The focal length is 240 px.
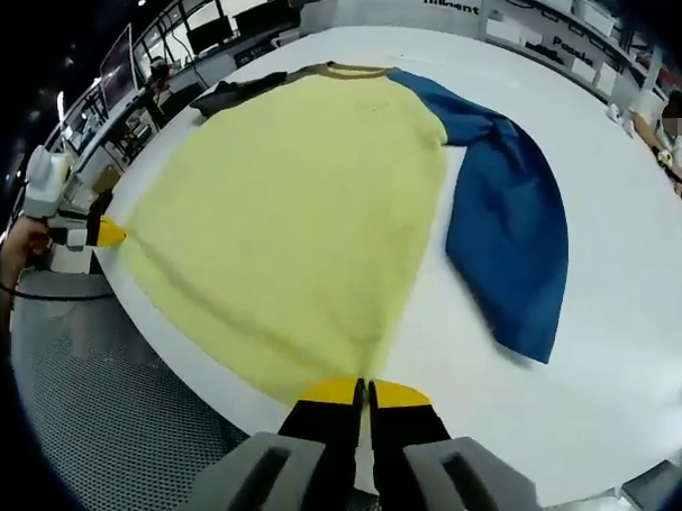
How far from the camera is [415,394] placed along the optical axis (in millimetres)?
83

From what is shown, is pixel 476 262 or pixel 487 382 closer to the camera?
pixel 487 382

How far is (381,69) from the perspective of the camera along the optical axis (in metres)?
0.289

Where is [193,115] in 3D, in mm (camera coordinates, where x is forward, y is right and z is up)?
(362, -315, 298)

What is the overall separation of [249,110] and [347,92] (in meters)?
0.143

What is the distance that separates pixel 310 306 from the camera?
0.453 ft

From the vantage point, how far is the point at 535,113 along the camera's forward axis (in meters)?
0.220

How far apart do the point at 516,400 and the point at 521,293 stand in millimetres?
69

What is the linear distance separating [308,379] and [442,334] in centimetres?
8.0

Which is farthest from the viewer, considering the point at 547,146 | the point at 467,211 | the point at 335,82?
the point at 335,82

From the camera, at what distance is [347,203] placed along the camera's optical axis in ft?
0.555

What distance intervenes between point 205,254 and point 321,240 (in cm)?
9.9

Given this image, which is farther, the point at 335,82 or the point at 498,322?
the point at 335,82

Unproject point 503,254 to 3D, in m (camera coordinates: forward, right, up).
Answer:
(0.133, 0.110, 0.002)

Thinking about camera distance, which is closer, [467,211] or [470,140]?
[467,211]

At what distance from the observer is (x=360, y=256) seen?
149mm

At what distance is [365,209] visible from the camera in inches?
6.48

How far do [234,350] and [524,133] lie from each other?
32.1 centimetres

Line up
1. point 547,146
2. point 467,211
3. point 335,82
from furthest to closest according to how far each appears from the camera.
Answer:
1. point 335,82
2. point 547,146
3. point 467,211

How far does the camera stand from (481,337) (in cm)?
11.5

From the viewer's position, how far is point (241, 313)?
143 mm

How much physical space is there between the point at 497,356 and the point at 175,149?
47.6 centimetres

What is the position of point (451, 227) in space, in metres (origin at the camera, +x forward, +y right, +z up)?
(0.149, 0.075, 0.020)
